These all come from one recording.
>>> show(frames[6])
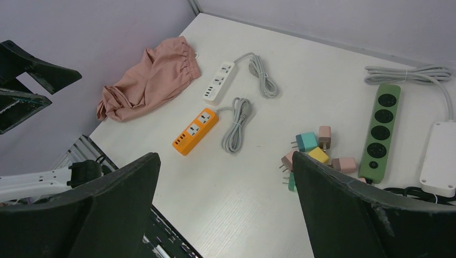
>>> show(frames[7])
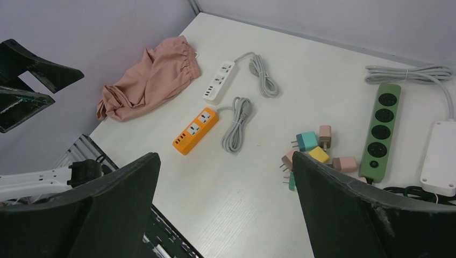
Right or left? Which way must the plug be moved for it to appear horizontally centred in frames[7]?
Left.
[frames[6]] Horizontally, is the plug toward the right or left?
Right.
